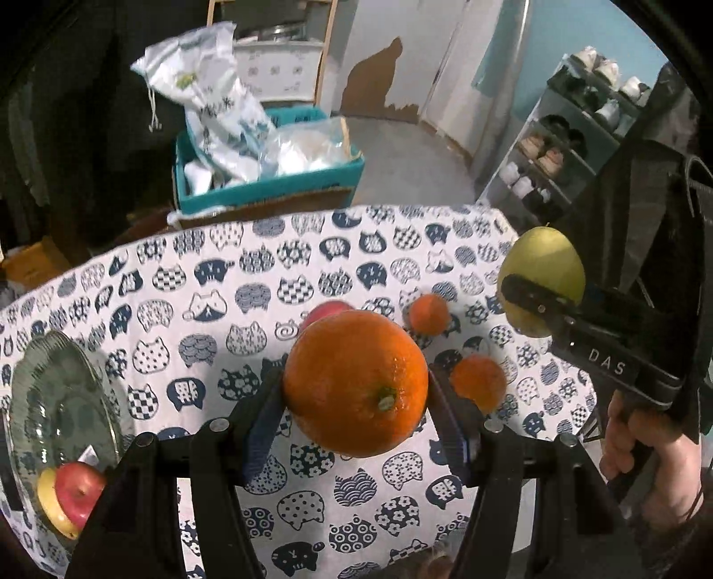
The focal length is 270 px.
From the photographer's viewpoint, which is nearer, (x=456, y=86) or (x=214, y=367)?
(x=214, y=367)

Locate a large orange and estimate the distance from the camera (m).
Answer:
[355,383], 0.090 m

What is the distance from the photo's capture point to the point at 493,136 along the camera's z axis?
109.4 cm

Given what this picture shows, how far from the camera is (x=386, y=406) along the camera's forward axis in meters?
0.089

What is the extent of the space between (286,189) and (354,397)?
433 millimetres

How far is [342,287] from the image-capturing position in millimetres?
323

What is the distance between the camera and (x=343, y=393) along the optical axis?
8.9 centimetres

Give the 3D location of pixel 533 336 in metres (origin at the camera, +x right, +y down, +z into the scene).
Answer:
(0.128, 0.026, 0.166)

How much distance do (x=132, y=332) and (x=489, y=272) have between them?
1.570ft

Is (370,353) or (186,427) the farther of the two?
(186,427)

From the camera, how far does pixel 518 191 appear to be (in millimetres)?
931

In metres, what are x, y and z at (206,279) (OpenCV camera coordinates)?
(-0.165, -0.024, 0.274)

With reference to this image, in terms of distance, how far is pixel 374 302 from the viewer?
12.86 inches

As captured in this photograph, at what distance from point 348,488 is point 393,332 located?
0.627 ft

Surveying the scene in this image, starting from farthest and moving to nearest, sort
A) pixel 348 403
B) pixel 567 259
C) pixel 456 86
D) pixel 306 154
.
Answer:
1. pixel 456 86
2. pixel 306 154
3. pixel 567 259
4. pixel 348 403

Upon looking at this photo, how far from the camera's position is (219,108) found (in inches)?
14.13

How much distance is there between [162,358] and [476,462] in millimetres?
267

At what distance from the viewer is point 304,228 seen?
330 millimetres
